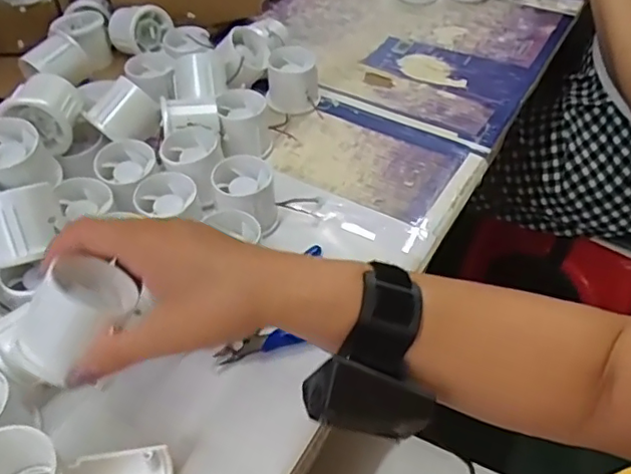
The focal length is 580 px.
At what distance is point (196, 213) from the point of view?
479 millimetres

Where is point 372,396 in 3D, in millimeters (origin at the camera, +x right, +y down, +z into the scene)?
(30, 83, 305)

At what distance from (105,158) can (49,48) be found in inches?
7.10

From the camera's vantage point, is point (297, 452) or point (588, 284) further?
point (588, 284)

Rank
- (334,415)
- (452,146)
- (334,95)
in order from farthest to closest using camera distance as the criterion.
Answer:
(334,95)
(452,146)
(334,415)

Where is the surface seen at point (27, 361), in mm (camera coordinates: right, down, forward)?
(-154, 66, 312)

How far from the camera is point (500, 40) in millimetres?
735

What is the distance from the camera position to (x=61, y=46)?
59.7cm

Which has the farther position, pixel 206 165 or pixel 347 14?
pixel 347 14

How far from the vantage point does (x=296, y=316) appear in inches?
12.08

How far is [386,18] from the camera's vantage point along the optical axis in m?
0.788

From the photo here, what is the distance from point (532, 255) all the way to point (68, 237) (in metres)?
0.788

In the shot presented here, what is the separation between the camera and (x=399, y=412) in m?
0.311

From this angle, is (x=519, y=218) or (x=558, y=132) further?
(x=519, y=218)

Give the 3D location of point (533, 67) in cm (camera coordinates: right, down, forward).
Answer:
(26.2, -20.3, 69.9)

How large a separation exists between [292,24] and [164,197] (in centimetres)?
40.7

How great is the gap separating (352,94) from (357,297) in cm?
39.1

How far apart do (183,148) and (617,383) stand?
15.01 inches

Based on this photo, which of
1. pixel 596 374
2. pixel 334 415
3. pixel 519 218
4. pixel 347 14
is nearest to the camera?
pixel 334 415

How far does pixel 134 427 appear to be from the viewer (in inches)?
15.14

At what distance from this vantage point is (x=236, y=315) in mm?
302

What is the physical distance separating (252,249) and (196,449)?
0.143 metres

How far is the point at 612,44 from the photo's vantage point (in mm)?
665
